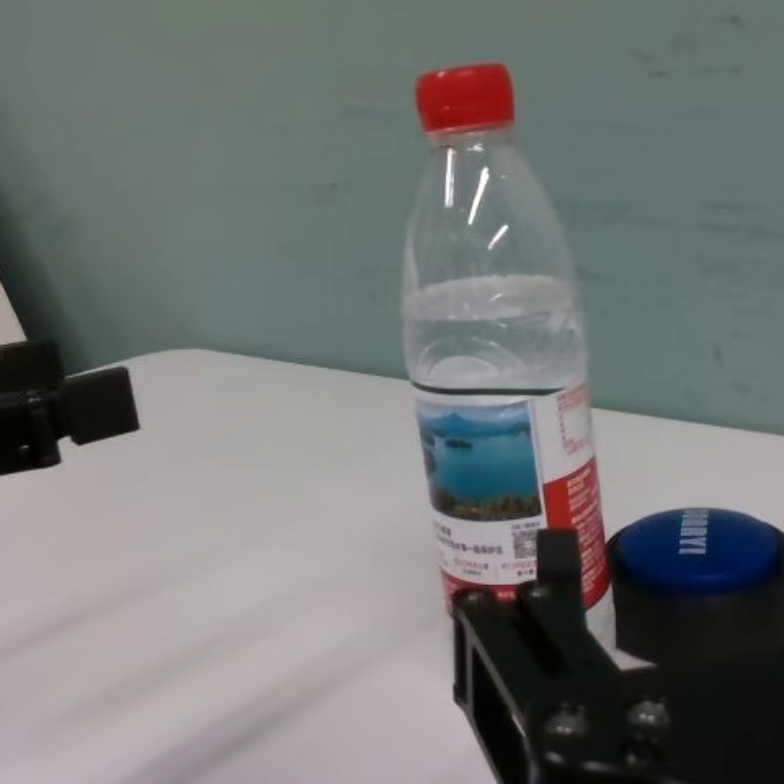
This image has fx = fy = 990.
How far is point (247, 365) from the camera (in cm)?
91.4
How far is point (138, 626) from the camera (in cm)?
45.7
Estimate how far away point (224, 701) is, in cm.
39.1
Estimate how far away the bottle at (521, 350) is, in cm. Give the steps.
True size ≈ 6.1 cm
Edges: (407, 365), (585, 343)
Apparent size = √((585 - 407)² + (365 - 343)²) = 179 px
Distance = focal length · true size / apparent size = 990 · 6.1 / 179 = 33.7 cm
